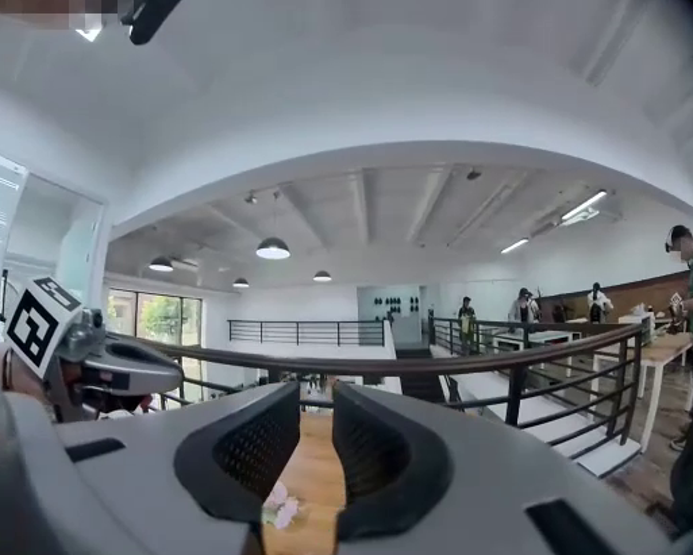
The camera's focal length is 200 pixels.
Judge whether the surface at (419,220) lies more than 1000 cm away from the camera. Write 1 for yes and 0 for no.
0
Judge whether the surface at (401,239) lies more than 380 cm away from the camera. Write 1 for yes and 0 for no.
1
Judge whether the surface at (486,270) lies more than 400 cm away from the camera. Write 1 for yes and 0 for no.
1
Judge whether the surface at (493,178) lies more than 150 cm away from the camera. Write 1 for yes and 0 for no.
1
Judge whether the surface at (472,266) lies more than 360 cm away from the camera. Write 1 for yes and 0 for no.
1
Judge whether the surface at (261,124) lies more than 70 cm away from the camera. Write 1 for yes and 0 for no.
1
